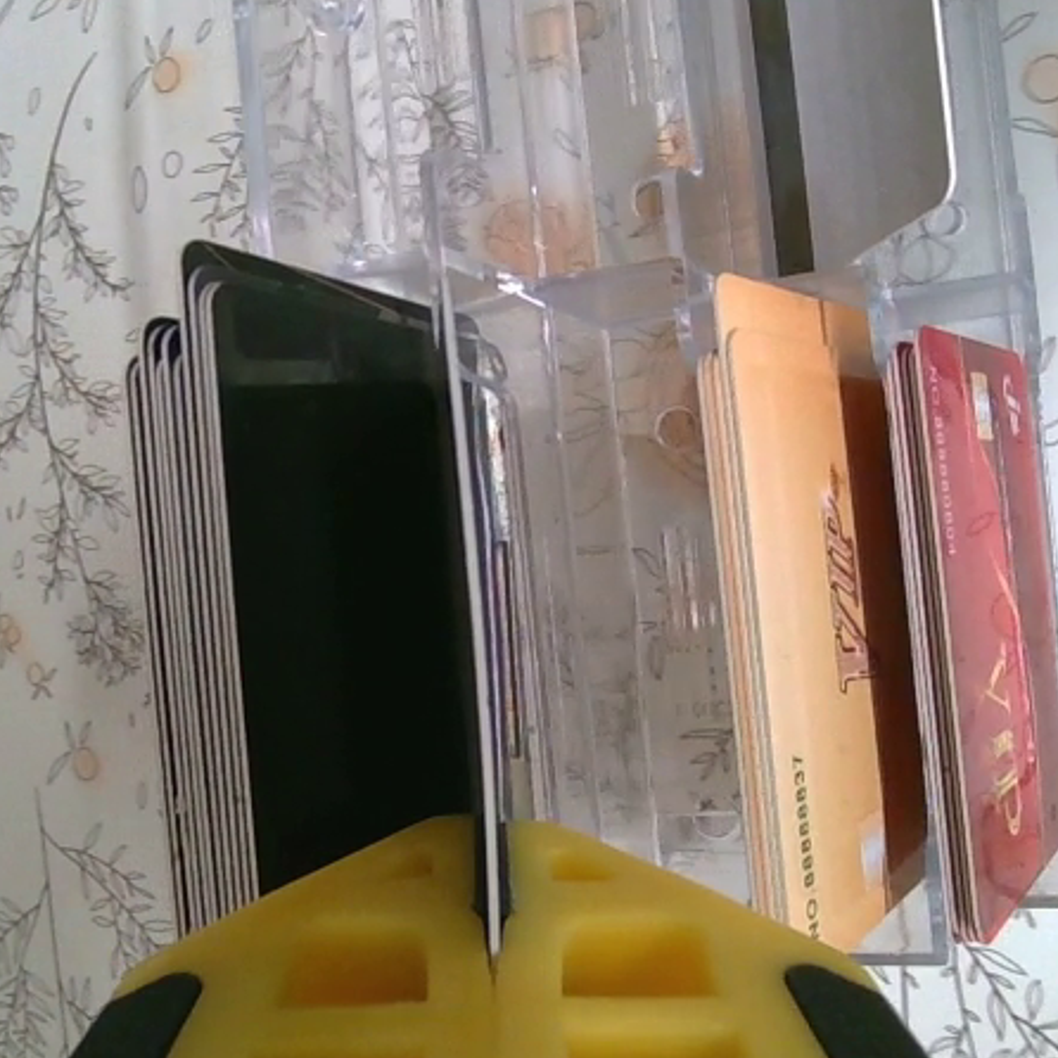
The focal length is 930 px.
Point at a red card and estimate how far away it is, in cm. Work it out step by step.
Pixel: (992, 755)
Opposite edges: (966, 340), (1008, 919)
Size in pixels = sqrt((1008 - 966)^2 + (919 - 340)^2) = 581 px
Real size: about 8.6 cm
Distance from the camera = focal length * real size / size in pixels = 930 * 8.6 / 581 = 13.8 cm
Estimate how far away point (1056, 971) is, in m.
0.170
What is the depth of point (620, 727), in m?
0.196
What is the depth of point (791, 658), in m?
0.125
